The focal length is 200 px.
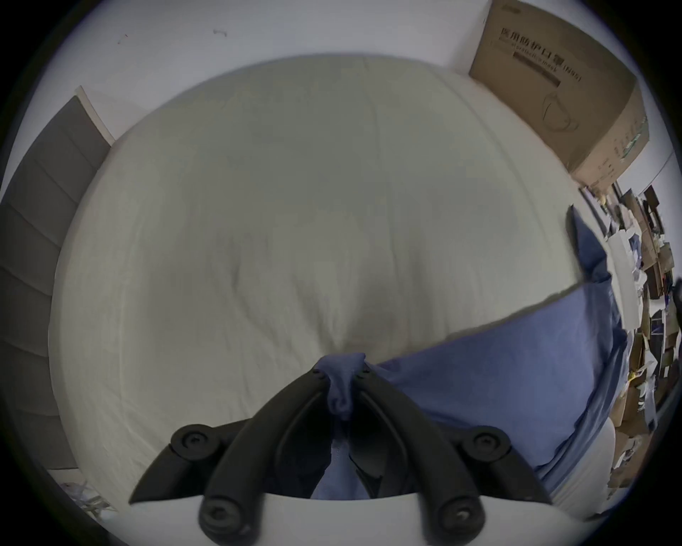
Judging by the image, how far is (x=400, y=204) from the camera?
6.46 inches

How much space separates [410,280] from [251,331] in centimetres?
12.0

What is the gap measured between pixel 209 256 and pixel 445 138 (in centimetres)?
30.3

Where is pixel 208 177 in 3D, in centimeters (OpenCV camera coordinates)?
(-14.7, -10.6, 17.5)

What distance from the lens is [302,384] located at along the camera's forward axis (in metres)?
0.081

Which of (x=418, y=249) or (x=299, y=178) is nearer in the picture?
(x=418, y=249)

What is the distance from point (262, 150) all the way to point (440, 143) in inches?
8.45

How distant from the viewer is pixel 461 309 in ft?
0.447

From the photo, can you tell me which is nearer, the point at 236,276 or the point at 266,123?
the point at 236,276

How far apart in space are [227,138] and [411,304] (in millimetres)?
290

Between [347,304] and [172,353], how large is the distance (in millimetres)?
151

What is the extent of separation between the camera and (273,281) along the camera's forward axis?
14.0 centimetres

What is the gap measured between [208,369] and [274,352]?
0.186 ft

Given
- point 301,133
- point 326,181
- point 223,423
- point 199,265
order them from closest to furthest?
point 223,423 → point 199,265 → point 326,181 → point 301,133

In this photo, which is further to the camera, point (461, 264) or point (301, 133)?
point (301, 133)

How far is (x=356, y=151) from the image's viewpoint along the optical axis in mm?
185

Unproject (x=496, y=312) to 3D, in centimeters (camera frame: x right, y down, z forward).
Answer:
(13.0, 3.2, 13.6)

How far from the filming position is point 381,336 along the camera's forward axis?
13.0 cm

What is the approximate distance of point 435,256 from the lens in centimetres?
15.0

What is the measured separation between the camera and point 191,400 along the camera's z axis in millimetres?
108

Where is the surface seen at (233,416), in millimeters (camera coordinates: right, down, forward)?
(-77, 102, 108)

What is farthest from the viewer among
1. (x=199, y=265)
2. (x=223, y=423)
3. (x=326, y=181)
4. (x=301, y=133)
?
(x=301, y=133)

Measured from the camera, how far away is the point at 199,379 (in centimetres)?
11.5
